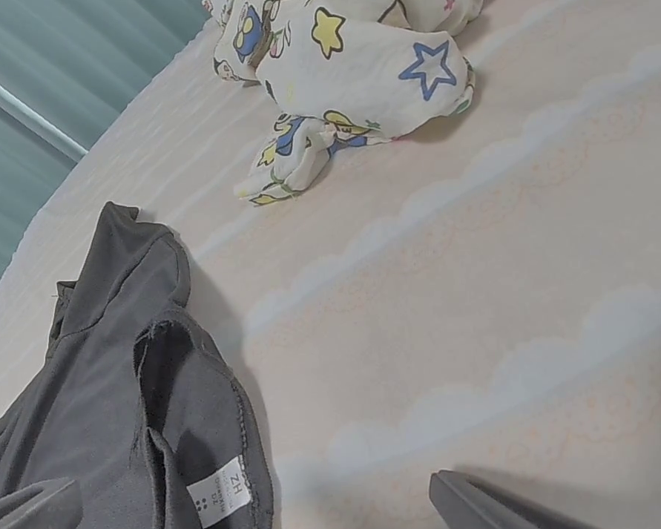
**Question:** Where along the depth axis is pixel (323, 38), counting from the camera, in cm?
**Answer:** around 16.6cm

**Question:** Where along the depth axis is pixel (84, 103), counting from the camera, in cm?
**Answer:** around 129.5cm

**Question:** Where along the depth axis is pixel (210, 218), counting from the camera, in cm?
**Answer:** around 26.2cm

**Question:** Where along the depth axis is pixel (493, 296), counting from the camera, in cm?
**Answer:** around 12.2cm

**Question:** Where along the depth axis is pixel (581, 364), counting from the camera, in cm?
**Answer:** around 9.7cm

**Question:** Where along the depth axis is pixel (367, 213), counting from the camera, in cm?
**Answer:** around 17.5cm

